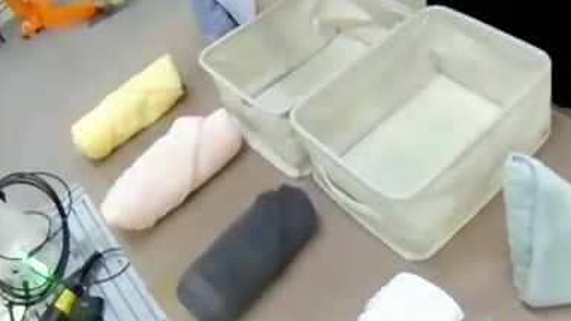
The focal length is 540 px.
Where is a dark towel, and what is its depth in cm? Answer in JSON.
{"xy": [229, 278], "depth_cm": 63.5}
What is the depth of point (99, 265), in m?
0.976
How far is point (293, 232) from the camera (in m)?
0.677
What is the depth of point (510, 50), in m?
0.673
